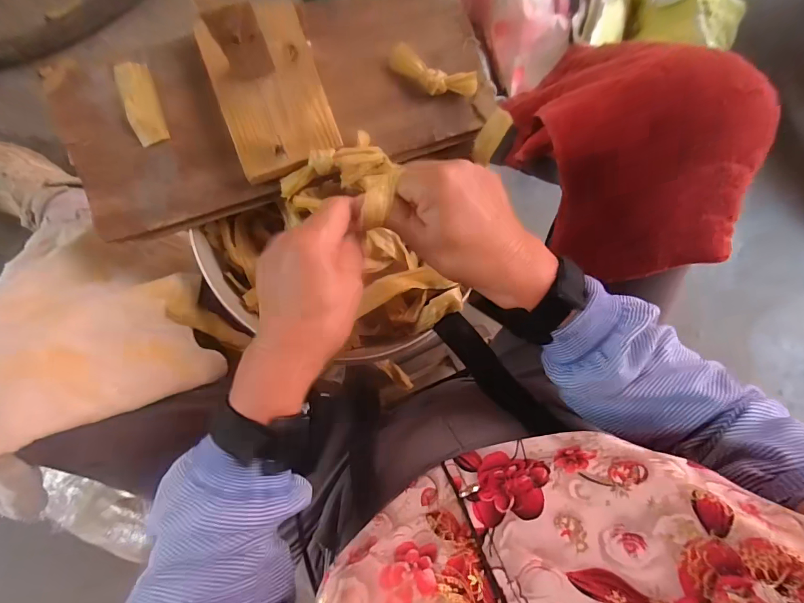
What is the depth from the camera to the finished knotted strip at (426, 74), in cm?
37.8
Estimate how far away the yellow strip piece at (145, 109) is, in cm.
36.9
